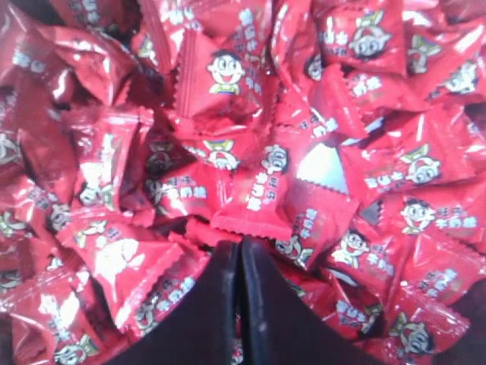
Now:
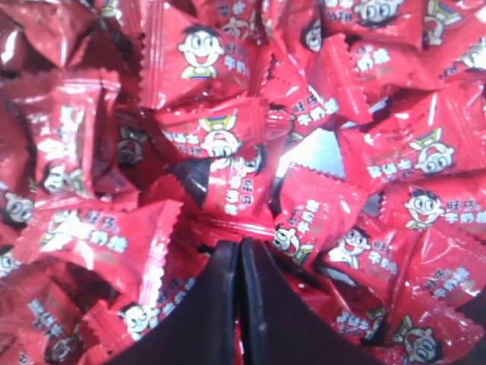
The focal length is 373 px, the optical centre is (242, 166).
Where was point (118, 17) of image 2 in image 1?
[152, 57]
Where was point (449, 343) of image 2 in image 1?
[440, 335]
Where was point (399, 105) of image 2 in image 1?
[392, 124]
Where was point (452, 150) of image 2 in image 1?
[438, 162]
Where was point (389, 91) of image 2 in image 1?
[383, 112]
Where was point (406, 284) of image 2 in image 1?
[401, 284]
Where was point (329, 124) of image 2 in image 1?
[330, 140]
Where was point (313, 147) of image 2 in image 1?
[317, 161]
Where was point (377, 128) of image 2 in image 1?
[372, 145]
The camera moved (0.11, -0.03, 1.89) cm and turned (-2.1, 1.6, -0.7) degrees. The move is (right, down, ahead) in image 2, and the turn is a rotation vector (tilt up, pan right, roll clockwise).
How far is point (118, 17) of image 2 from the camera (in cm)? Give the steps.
In image 1: (152, 57)
Lens distortion: small
Corrected for the turn = (152, 57) rotated by (2.1, -1.6, 0.7) degrees = (141, 40)
Disparity in x = 141 - 118 = 23 px
Pixels from centre = 141 - 242 = -101 px
Depth = (focal length · move right - pixels from centre · move ahead) / disparity = (373 · 0.11 - (-101) · 1.89) / 23 = (41.03 - (-190.89)) / 23 = 231.92 / 23 = 10.1 cm
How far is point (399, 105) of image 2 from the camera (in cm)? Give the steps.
In image 1: (392, 124)
Lens distortion: small
Corrected for the turn = (392, 124) rotated by (2.1, -1.6, 0.7) degrees = (381, 112)
Disparity in x = 381 - 399 = -18 px
Pixels from centre = 381 - 242 = 139 px
Depth = (focal length · move right - pixels from centre · move ahead) / disparity = (373 · 0.11 - 139 · 1.89) / (-18) = (41.03 - 262.71) / (-18) = -221.68 / (-18) = 12.3 cm
